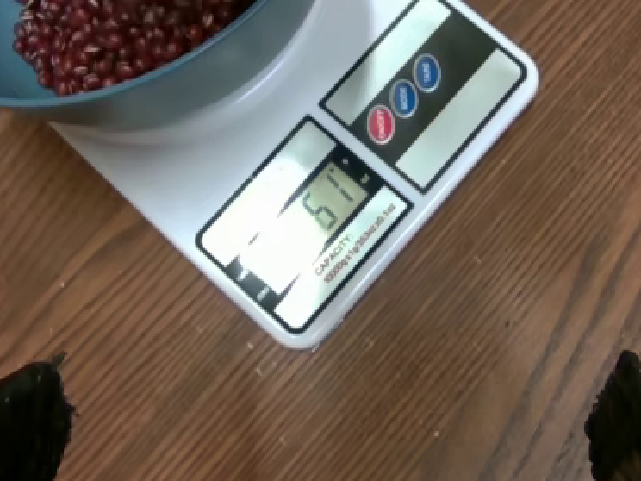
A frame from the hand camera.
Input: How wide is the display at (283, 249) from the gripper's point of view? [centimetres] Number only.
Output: 2.1
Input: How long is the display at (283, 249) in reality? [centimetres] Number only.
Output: 5.2
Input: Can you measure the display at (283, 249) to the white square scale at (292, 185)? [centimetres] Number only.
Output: 2.5
